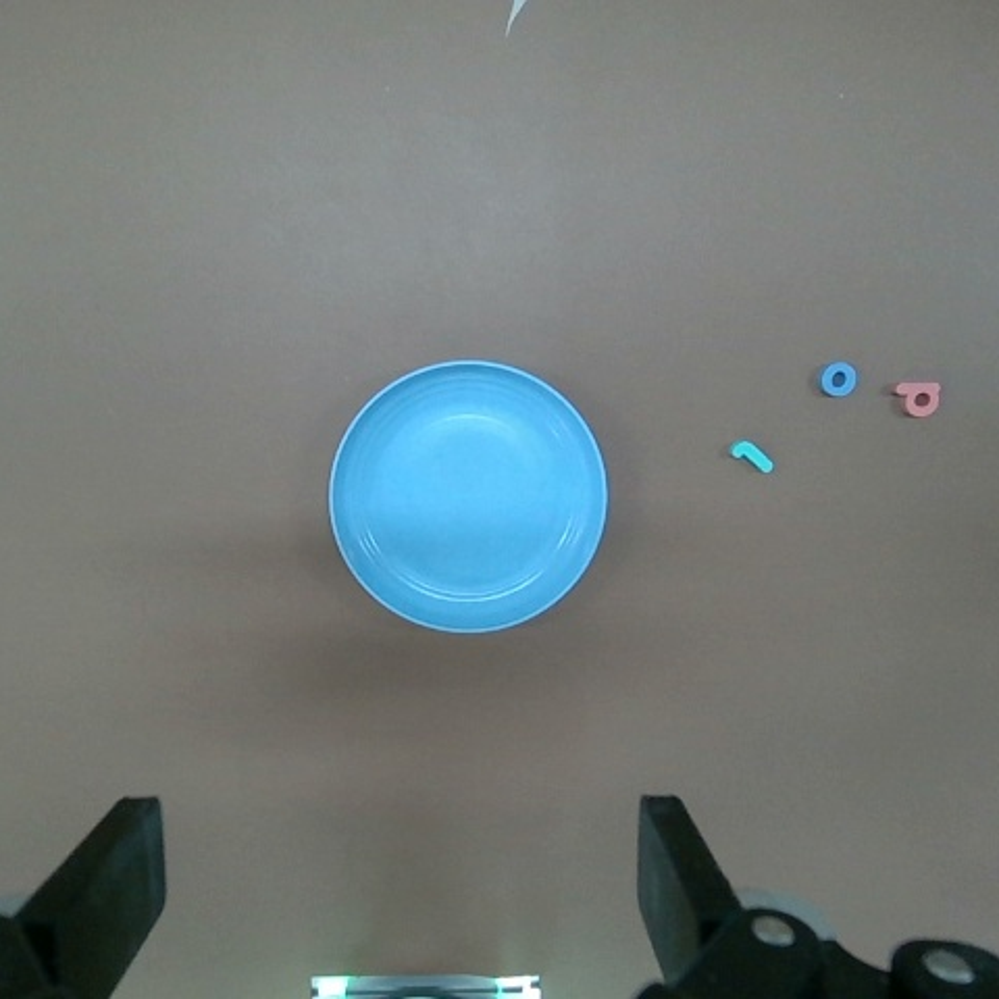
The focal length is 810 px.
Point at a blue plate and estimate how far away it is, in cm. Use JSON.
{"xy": [469, 498], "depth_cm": 59.2}
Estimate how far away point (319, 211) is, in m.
0.558
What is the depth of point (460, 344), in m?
0.577
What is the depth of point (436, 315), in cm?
57.3
